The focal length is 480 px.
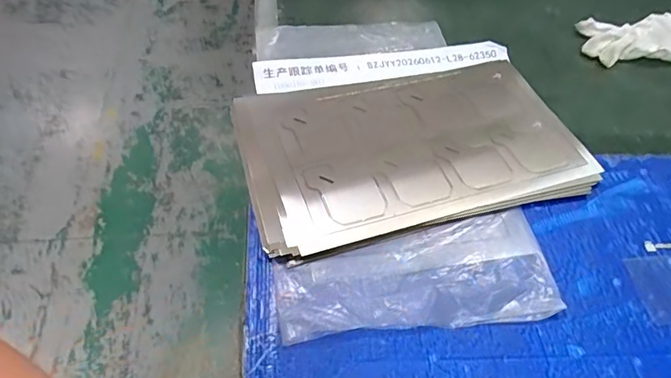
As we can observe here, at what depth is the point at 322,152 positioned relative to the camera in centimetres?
44.0

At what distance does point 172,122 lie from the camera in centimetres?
162.4

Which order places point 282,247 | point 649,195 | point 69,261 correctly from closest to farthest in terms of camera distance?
1. point 282,247
2. point 649,195
3. point 69,261

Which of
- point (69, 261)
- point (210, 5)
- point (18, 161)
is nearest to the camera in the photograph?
point (69, 261)

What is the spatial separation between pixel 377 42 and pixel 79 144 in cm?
124.7

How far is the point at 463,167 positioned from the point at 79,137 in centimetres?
140.9

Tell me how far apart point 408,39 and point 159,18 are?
1713mm

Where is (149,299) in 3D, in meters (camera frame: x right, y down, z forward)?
(-0.435, 0.259, 1.127)

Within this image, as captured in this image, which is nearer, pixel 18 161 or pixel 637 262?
pixel 637 262

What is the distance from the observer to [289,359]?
0.337 metres

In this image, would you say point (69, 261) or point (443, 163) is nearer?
point (443, 163)

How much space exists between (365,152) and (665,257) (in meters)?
0.271

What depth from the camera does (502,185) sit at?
0.437 m

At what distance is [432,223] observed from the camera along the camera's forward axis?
40.7 cm

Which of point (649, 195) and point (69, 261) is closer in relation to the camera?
point (649, 195)

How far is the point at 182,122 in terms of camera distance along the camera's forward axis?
5.330 ft

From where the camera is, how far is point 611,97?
549 millimetres

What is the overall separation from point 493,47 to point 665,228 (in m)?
0.264

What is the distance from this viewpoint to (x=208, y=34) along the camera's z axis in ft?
6.541

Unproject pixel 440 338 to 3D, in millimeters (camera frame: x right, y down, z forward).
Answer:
(77, 109, 352)

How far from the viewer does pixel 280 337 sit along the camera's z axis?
1.131 feet

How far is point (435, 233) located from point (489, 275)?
54 millimetres

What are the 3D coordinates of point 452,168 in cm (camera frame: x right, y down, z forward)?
(10.8, -1.9, 44.5)
